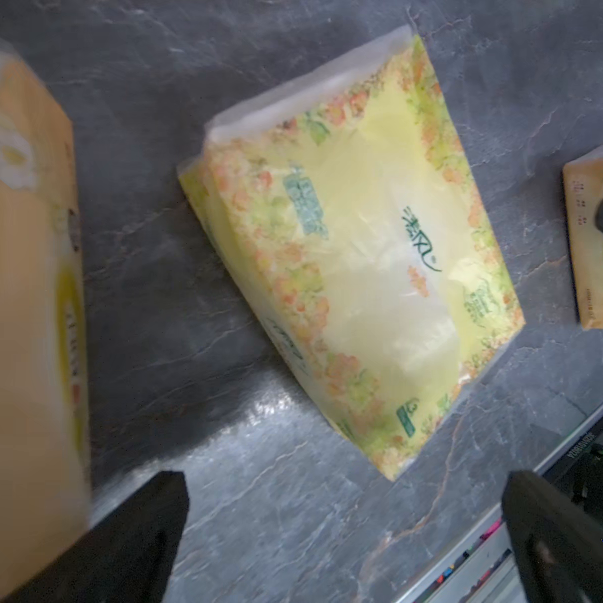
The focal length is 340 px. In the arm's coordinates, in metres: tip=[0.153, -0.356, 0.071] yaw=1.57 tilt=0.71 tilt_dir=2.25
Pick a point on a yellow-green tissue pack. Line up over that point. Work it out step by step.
Yellow-green tissue pack: pixel (329, 183)
Spot straight below the gripper: (264, 421)
Error right in the image ≈ 0.004 m
Error up in the image ≈ 0.082 m
Image right, in the arm's axes = (cos(yaw), sin(yaw)) = (cos(1.57), sin(1.57)) = (0.001, 1.000)
Image up, in the arm's axes = (-sin(yaw), cos(yaw)) = (-1.000, 0.001)
Move = error right × image right + error up × image up = 0.004 × (0.001, 1.000) + 0.082 × (-1.000, 0.001) = (-0.082, 0.004) m
Goal = tip + move = (0.153, -0.356) + (-0.082, 0.004) = (0.071, -0.352) m
Length of the move = √((-0.082)² + 0.004²) = 0.082 m
Lined up to begin with (within 0.02 m)? 0.082 ≥ 0.02, so no
